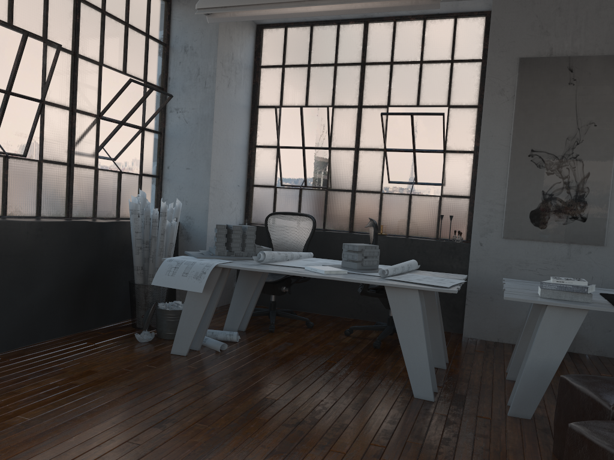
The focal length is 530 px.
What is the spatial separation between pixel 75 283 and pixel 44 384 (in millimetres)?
1273

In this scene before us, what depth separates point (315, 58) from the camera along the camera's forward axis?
5830 mm

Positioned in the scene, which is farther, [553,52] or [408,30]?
[408,30]

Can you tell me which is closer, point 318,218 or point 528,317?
point 528,317

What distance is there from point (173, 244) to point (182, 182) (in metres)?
1.00

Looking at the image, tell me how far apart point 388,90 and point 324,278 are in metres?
2.94

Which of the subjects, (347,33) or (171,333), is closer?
(171,333)

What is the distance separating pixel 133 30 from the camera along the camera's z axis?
4.99m

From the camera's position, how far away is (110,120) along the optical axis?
478 centimetres

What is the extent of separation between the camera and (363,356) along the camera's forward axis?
4.17m

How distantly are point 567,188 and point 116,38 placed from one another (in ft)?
14.0

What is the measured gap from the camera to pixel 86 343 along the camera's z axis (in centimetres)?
399

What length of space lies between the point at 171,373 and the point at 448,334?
9.34 ft

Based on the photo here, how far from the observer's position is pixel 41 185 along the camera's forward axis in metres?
4.13

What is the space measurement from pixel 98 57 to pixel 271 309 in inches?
107

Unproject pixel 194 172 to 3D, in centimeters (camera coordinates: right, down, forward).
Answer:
(-115, -74, 543)

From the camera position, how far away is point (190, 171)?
5439 mm

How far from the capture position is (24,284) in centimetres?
376

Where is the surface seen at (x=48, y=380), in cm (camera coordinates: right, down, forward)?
(-152, 80, 314)

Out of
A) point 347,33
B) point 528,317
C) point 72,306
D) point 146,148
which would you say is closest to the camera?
point 528,317

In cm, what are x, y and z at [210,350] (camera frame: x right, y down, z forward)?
(-73, 80, 404)

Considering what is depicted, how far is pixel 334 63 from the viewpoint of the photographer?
5.75m

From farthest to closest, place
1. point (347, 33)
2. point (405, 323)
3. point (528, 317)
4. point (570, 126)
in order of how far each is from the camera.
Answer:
1. point (347, 33)
2. point (570, 126)
3. point (528, 317)
4. point (405, 323)
